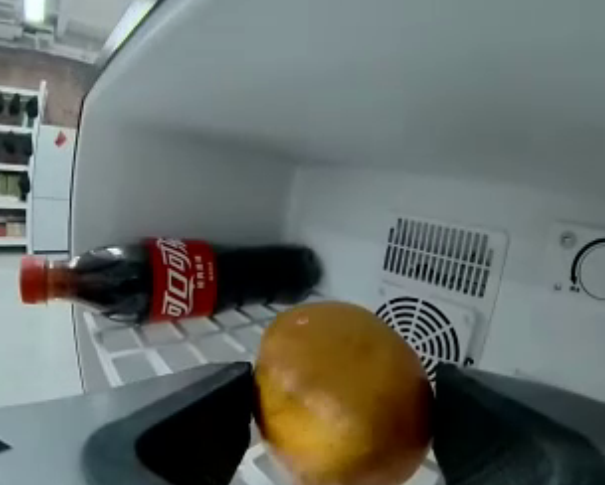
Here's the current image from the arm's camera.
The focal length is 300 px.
The point at (502, 102) and the bottle @ (172, 279): how much farther off is the second one? Use a full sentence.
The front-to-back separation from the point at (502, 102) back to the bottle @ (172, 279) is 13.5 cm.
Estimate the camera's range to the orange @ (341, 398). Use a full sentence.
The orange @ (341, 398) sits 8.5 cm from the camera.
Tell me: the point at (188, 191) or the point at (594, 344), which is nearer the camera? Use a full sentence.
Between the point at (188, 191) and the point at (594, 344), the one closer to the camera is the point at (594, 344).
Of the point at (152, 146) and the point at (516, 354), is the latter farther from the camera? Return a boolean.
false
What's the length of the vector from the bottle @ (172, 279) to the orange @ (341, 398)? Use a full sentence.
The estimated distance from the orange @ (341, 398) to the bottle @ (172, 279) is 15.2 cm.
Looking at this photo, is the point at (373, 404) or the point at (168, 26) farther from where the picture was taken? Use a full sentence.
From the camera's viewpoint, the farther of the point at (373, 404) and the point at (168, 26) is the point at (373, 404).
